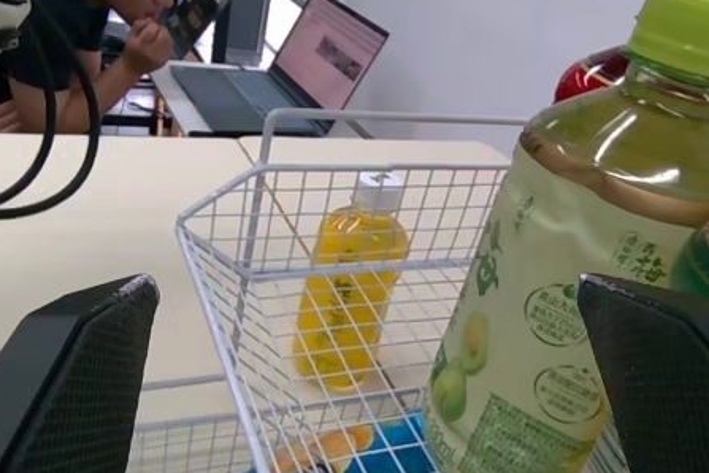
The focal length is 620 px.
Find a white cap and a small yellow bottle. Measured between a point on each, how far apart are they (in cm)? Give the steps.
White cap: at (378, 192), depth ≈ 39.1 cm
Small yellow bottle: at (337, 324), depth ≈ 42.5 cm
Difference across the image ≈ 9.1 cm
Depth difference = 42.5 - 39.1 = 3.4 cm
Distance = √(difference across the image² + depth difference²) = √(9.1² + 3.4²) = 9.7 cm
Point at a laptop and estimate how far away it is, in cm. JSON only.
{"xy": [346, 54], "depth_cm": 120.8}
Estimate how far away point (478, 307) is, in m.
0.195
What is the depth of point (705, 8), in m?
0.140
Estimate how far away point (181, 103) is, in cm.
114.8
